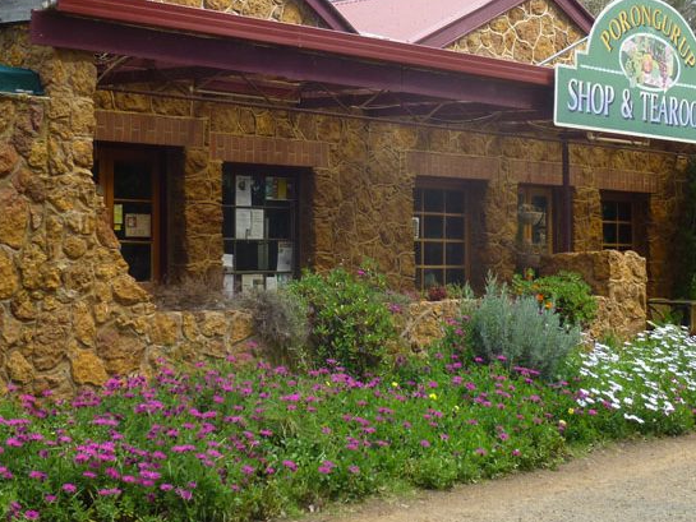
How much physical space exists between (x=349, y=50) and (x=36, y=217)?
8.86 ft

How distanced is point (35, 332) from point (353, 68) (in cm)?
326

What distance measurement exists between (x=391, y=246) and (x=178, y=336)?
4.92 metres

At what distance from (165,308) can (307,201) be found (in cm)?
340

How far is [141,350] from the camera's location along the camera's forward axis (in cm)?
860

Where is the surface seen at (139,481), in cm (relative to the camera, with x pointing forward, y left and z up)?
(656, 102, -108)

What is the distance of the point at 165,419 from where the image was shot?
7.46 m

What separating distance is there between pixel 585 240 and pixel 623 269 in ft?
11.4

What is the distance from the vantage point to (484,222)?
48.4 ft

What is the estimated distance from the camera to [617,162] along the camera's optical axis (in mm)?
16356

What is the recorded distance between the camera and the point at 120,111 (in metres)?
11.1

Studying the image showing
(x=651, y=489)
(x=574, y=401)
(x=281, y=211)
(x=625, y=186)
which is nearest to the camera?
(x=651, y=489)

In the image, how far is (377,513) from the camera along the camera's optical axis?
7.08 meters

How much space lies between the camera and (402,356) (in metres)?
10.2

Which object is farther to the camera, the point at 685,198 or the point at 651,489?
the point at 685,198

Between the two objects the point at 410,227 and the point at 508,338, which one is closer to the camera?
the point at 508,338

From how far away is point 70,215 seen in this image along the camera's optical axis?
8292mm

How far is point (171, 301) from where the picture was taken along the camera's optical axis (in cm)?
982

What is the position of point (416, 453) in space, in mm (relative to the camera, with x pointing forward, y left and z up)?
(7926, -419, -1166)

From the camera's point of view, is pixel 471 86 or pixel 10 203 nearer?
pixel 10 203

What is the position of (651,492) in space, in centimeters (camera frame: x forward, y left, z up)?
(771, -181, -138)

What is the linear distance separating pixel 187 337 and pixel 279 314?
2.47 feet

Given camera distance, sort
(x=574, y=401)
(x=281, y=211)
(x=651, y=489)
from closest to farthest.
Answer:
(x=651, y=489) < (x=574, y=401) < (x=281, y=211)
